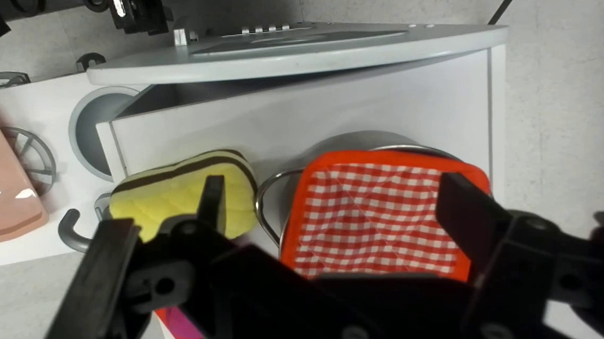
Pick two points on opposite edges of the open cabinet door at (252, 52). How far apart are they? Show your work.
Physical span ≈ 24.1 cm
Edge pixels: (90, 67), (507, 30)
Apparent span = √((507 − 90)² + (67 − 30)²) = 419 px
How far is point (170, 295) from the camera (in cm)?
9.6
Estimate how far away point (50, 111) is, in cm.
64.0
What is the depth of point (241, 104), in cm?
24.5
